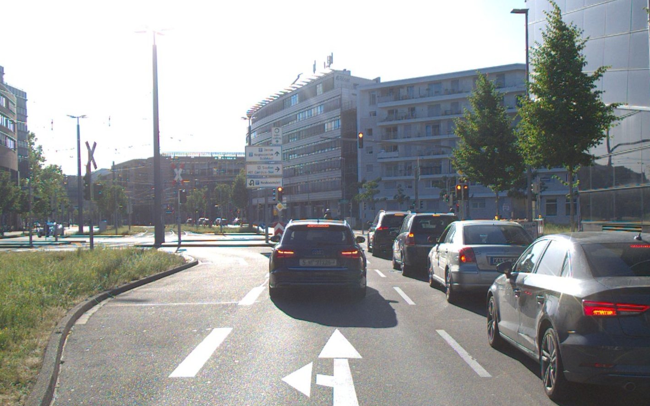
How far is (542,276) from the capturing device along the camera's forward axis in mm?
7028

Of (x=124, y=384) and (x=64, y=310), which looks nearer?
(x=124, y=384)

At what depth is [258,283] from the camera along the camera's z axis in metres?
16.5

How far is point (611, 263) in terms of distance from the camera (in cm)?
621

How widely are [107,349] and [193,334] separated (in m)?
1.27

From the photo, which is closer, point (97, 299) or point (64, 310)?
point (64, 310)

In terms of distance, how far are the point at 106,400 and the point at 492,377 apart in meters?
3.53

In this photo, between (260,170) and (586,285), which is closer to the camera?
(586,285)

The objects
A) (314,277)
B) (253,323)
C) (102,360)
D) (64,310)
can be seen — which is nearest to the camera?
(102,360)

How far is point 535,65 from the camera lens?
22.8m

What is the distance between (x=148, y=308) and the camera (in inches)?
487

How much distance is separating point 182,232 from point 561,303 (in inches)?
1530

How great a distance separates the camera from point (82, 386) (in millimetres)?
6747

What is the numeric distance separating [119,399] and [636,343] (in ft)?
13.7

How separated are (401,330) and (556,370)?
3.59m

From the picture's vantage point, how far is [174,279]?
18.5 metres

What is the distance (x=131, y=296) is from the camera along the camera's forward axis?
14.5 meters

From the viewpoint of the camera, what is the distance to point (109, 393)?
6.46m

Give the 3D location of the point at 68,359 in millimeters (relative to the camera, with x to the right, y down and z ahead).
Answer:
(-2775, 1618, 8011)

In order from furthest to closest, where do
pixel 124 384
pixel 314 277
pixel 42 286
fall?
pixel 42 286, pixel 314 277, pixel 124 384

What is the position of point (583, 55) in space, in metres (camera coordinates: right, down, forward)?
(7.59, -4.15, 21.69)

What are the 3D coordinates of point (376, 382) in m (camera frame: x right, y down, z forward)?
(0.47, 1.59, 6.81)

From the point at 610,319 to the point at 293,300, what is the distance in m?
8.05
